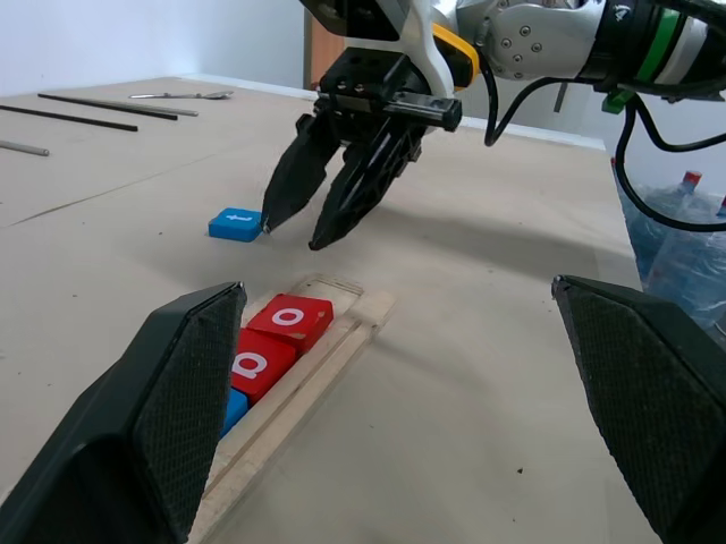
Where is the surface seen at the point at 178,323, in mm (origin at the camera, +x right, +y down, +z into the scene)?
(-31, 8, 74)

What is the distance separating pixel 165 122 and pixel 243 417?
0.48 metres

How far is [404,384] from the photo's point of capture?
188mm

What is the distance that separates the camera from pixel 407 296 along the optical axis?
24.8 centimetres

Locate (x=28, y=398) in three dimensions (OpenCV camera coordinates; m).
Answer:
(-0.124, 0.046, 0.163)

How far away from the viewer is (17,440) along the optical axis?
0.481 ft

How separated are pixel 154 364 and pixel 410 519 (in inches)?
4.09

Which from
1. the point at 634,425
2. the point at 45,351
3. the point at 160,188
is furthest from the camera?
the point at 160,188

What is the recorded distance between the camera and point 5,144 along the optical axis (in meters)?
0.41

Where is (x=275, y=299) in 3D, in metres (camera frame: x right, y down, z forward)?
(-0.042, 0.012, 0.213)

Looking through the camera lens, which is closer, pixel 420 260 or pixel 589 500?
pixel 589 500

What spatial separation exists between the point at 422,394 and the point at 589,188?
0.37 metres

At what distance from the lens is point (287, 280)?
251mm

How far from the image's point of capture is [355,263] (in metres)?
0.27

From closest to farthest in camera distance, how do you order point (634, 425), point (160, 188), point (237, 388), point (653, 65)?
point (634, 425), point (237, 388), point (653, 65), point (160, 188)

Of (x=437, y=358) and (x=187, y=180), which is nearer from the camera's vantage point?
(x=437, y=358)

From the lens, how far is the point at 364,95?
0.703ft

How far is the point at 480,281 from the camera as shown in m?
0.27

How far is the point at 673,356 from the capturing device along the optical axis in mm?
65

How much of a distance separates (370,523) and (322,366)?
0.07m

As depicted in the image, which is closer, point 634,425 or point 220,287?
point 634,425

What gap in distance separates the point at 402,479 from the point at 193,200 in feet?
0.88

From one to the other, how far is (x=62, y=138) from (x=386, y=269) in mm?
389
